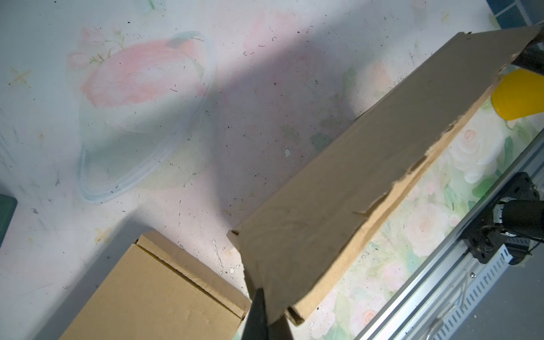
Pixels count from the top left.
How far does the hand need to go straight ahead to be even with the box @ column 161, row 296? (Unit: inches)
approximately 3.4 inches
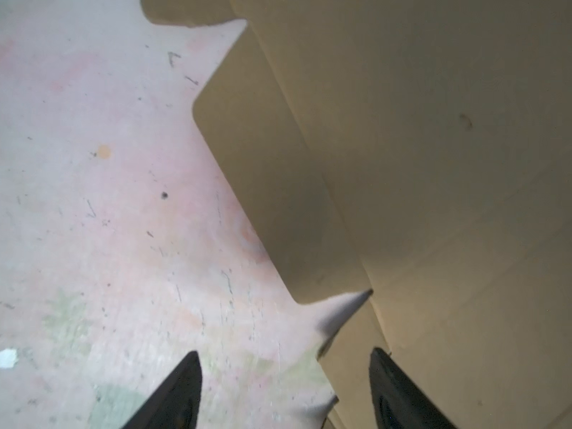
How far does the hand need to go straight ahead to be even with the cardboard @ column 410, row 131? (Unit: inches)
approximately 3.8 inches
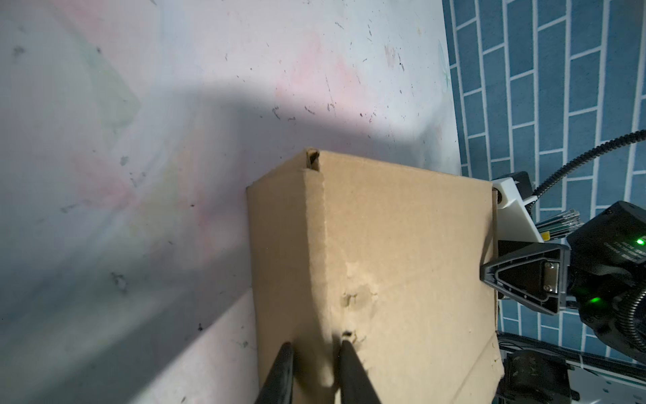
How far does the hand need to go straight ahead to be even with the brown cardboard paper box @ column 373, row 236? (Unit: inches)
approximately 1.4 inches
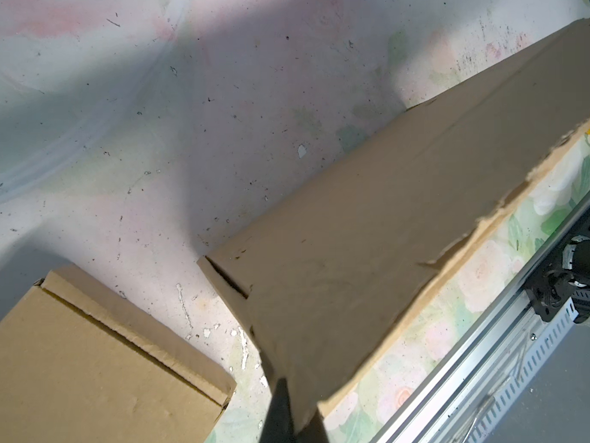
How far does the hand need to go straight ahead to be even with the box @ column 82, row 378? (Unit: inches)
approximately 2.9 inches
